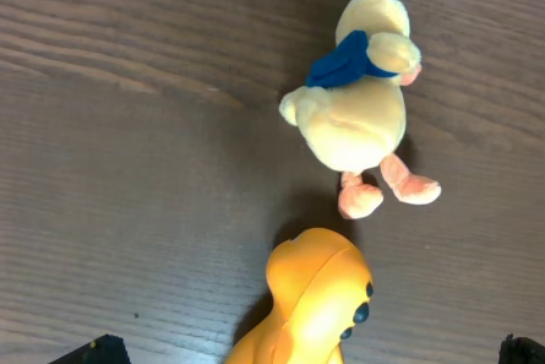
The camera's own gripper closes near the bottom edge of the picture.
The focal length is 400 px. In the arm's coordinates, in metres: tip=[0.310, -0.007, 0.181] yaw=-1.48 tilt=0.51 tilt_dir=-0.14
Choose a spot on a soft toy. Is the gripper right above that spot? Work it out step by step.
Soft toy: pixel (347, 107)
Going straight down, the gripper lands at: (278, 283)
Gap right in the picture ≈ 0.037 m
Gap up in the picture ≈ 0.103 m
Picture right, in the arm's axes = (cos(yaw), sin(yaw)) = (cos(-1.48), sin(-1.48)) = (0.091, -0.996)
Picture up, in the arm's axes = (-sin(yaw), cos(yaw)) = (0.996, 0.091)
Move = gap right × picture right + gap up × picture up = 0.037 × (0.091, -0.996) + 0.103 × (0.996, 0.091) = (0.106, -0.027) m
Goal = tip + move = (0.310, -0.007) + (0.106, -0.027) = (0.416, -0.034) m
Length of the move = √(0.106² + (-0.027)²) = 0.109 m
Lined up (within 0.02 m)? 0.109 ≥ 0.02, so no
